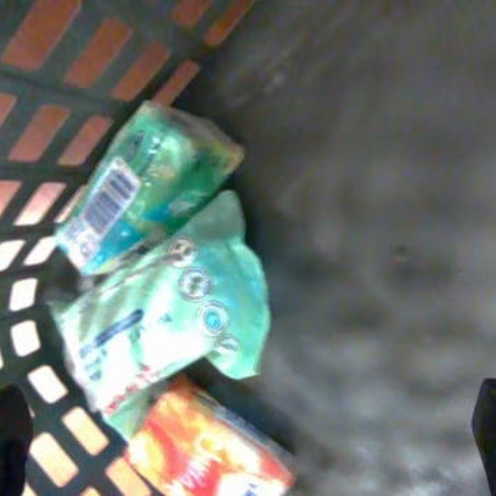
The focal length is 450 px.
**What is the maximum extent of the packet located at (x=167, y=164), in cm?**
approximately 8.1 cm

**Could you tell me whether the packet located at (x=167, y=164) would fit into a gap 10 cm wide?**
yep

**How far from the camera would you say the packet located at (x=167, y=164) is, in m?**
approximately 0.173 m

